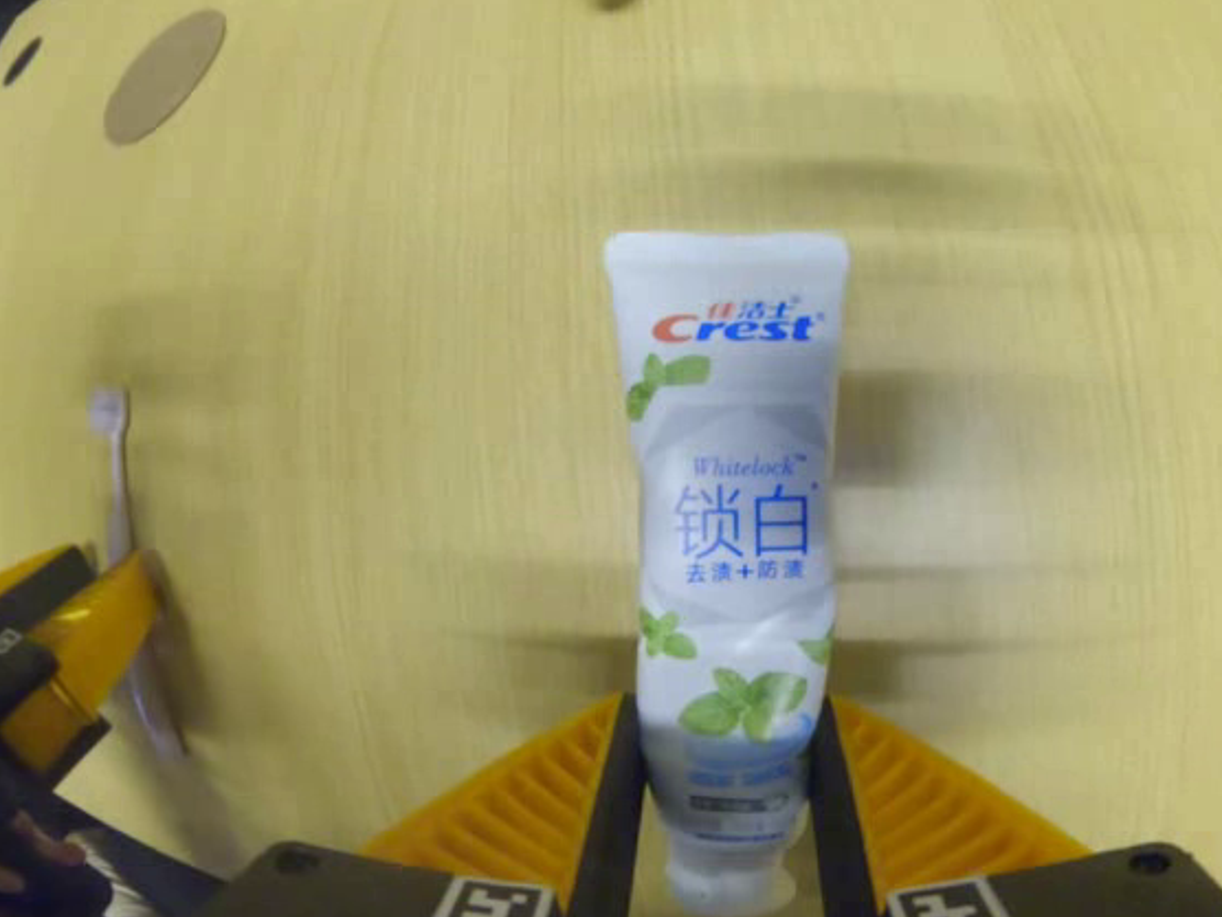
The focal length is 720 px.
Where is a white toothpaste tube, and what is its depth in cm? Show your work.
Position in the image: (724, 300)
Edge pixels: (640, 575), (834, 575)
Size in the image = 834 - 640 = 194 px
Real size ≈ 3.3 cm
Distance = focal length * real size / size in the image = 720 * 3.3 / 194 = 12.2 cm
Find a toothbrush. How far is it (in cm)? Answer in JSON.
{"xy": [108, 410], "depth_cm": 20.5}
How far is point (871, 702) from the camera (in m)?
0.17
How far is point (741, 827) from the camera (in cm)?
12.3
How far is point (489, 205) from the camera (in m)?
0.19
